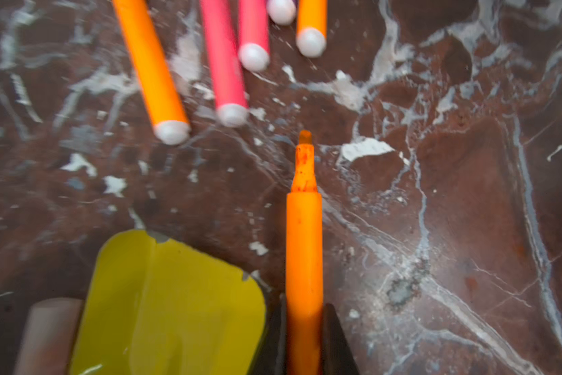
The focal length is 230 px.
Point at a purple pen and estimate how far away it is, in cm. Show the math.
Position in the image: (281, 3)
Edges: (266, 5), (296, 5)
Apparent span = 296 - 266 = 30 px
True span ~ 1.6 cm
Distance = focal length * true span / apparent span = 230 * 1.6 / 30 = 12.3 cm
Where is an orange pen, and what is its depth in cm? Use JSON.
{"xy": [170, 123], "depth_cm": 11.1}
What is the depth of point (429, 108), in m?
0.127
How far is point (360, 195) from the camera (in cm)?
11.9
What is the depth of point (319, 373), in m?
0.074
